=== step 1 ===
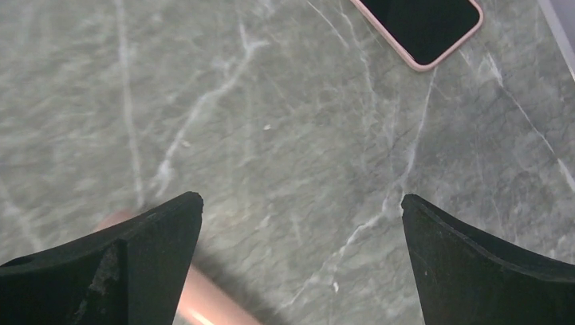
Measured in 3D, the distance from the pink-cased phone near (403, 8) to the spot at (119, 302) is 11.7 inches.
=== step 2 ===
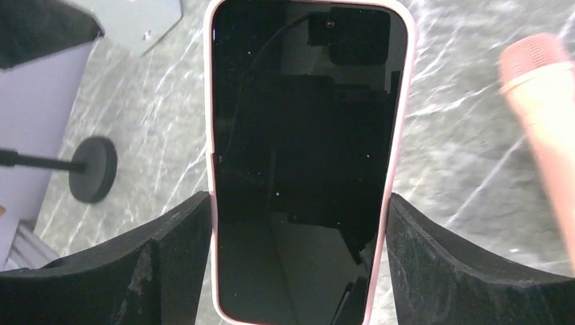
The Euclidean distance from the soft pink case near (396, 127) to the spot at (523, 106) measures 6.8 inches.
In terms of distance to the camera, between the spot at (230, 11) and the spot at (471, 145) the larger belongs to the spot at (471, 145).
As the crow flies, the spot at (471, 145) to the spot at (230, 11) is 9.5 inches.
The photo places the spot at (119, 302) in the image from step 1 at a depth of 3.6 inches.
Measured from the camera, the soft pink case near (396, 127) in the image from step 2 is 4.9 inches away.
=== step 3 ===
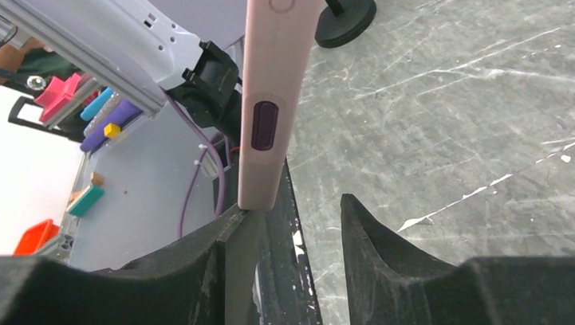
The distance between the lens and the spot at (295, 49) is 2.4 inches.
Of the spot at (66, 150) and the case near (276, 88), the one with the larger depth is the spot at (66, 150).
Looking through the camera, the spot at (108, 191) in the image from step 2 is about 21.7 inches away.
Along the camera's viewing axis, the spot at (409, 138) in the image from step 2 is 12.2 inches out.
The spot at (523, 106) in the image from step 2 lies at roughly 9.2 inches from the camera.
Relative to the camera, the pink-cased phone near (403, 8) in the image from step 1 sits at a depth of 11.4 inches.
